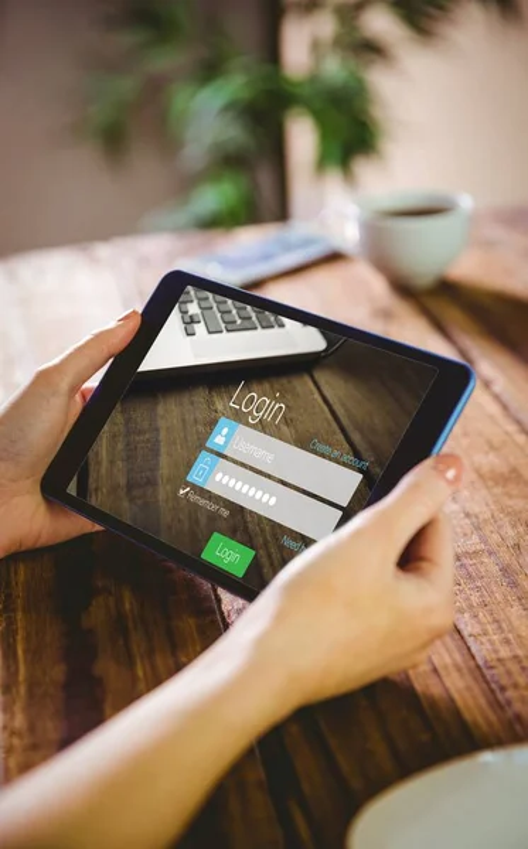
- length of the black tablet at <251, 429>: 0.231 metres
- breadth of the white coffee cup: 0.102 metres
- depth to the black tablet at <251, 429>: 0.652 metres
